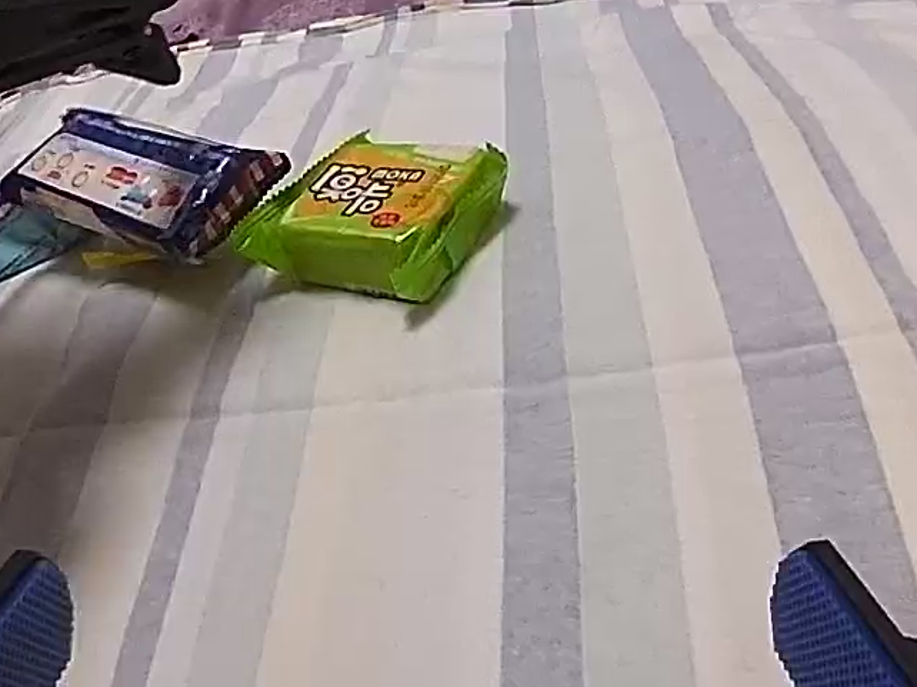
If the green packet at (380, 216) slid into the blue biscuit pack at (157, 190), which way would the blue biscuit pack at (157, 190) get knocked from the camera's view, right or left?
left
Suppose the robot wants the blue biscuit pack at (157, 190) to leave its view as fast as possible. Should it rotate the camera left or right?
right
